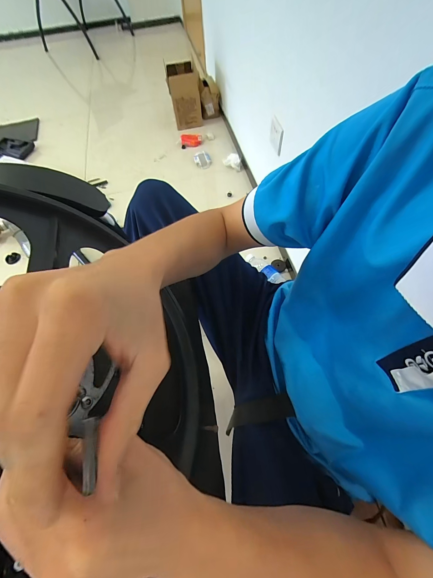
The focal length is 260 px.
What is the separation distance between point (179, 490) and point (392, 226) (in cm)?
25.0

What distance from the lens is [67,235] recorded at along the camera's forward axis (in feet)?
1.002

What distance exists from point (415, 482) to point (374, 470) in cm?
6.1

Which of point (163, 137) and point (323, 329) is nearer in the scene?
point (323, 329)

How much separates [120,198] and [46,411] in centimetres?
130.2

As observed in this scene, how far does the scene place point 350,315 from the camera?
26.9cm

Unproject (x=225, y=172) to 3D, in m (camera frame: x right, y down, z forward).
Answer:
(0.042, -0.552, 1.205)

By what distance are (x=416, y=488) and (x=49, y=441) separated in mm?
284

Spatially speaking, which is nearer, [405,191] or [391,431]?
[405,191]

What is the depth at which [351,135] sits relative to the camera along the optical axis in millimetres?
218

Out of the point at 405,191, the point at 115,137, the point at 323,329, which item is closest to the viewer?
the point at 405,191

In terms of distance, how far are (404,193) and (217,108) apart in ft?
5.105

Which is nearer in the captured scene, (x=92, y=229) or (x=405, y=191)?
(x=405, y=191)

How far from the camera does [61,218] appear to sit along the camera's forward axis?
0.981 feet

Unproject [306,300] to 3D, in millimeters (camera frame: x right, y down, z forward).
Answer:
(120, 15, 344)

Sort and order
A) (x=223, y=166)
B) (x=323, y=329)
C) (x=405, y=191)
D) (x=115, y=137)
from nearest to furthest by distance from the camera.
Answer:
(x=405, y=191) → (x=323, y=329) → (x=223, y=166) → (x=115, y=137)

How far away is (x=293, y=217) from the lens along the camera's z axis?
0.267m

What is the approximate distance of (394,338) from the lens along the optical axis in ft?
0.743

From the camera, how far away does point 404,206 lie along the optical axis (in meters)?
0.197

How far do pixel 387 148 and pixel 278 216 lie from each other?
10.7cm

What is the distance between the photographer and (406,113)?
18.3cm

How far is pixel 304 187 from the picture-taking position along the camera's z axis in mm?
259

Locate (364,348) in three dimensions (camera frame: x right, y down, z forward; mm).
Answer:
(151, 60, 263)
